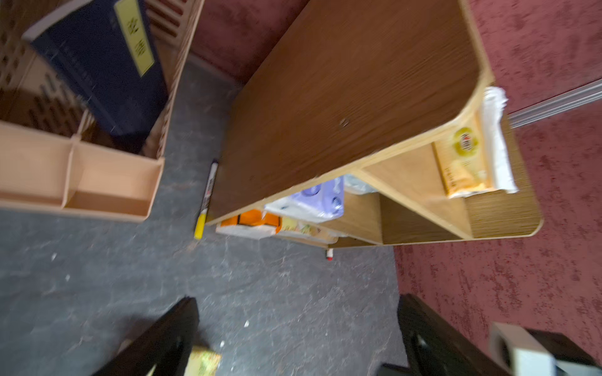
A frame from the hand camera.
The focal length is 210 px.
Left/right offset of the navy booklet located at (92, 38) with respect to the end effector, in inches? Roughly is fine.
8 to the left

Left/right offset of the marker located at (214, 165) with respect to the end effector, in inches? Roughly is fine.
6 to the left

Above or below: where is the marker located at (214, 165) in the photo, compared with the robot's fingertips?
Above

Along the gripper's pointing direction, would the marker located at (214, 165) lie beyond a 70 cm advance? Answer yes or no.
No

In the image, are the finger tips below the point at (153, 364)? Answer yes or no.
No

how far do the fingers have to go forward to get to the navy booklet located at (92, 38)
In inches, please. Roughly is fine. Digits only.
8

